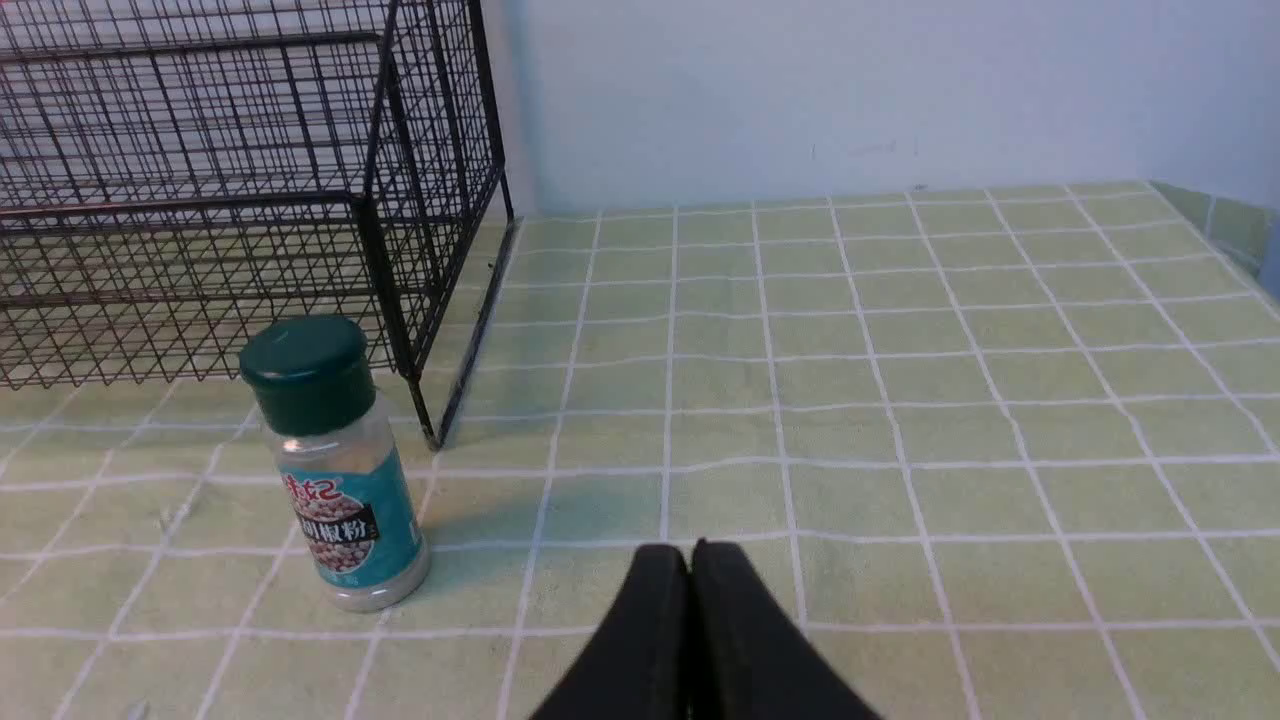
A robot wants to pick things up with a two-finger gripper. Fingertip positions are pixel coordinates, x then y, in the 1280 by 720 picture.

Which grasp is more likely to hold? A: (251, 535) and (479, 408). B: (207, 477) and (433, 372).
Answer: B

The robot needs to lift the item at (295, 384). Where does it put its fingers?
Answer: [[229, 451], [418, 393]]

